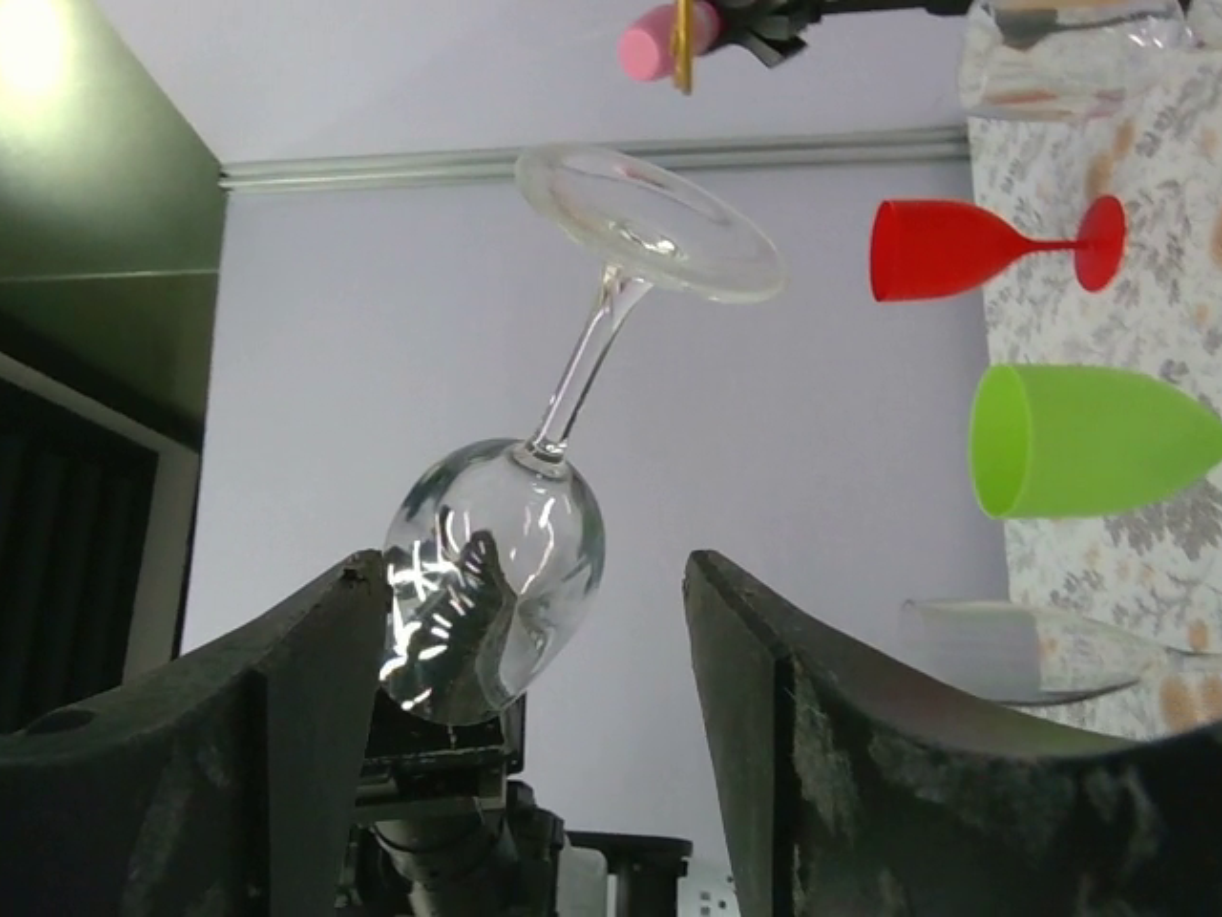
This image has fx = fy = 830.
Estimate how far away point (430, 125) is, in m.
1.01
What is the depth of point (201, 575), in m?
1.00
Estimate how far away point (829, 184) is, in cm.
99.6
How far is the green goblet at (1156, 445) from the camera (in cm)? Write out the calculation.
Actual span: about 6.0 cm
Opposite edges: (1156, 379), (1156, 501)
Span in the image = 501 - 379 = 122 px
Depth = focal length * actual span / span in the image = 830 * 6.0 / 122 = 40.8 cm
